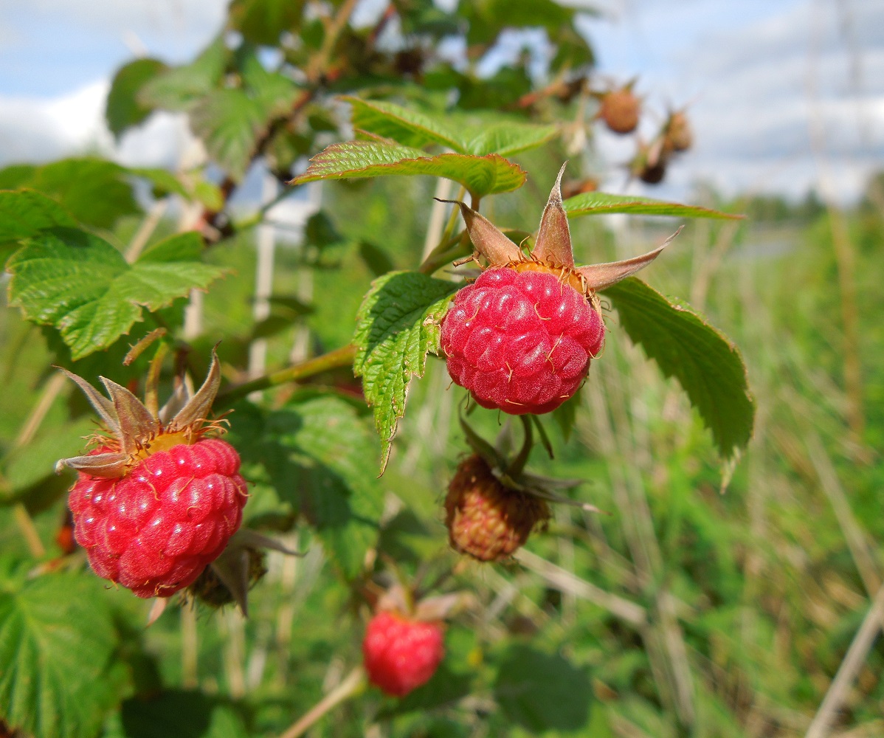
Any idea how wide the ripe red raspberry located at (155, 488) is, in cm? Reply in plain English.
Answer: A gripper closing on the ripe red raspberry located at (155, 488) needs an opening of about 1.8cm.
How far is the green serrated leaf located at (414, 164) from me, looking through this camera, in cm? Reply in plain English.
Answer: Relative to the camera, the green serrated leaf located at (414, 164) sits at a depth of 7.5cm.
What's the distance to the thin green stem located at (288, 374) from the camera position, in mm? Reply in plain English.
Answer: Looking through the camera, the thin green stem located at (288, 374) is about 97mm away.
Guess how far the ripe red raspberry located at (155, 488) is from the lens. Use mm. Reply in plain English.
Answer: In camera coordinates, the ripe red raspberry located at (155, 488) has a depth of 79mm.
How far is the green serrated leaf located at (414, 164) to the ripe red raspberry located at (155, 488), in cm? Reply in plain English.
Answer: From the green serrated leaf located at (414, 164) to the ripe red raspberry located at (155, 488) it is 3.8cm.
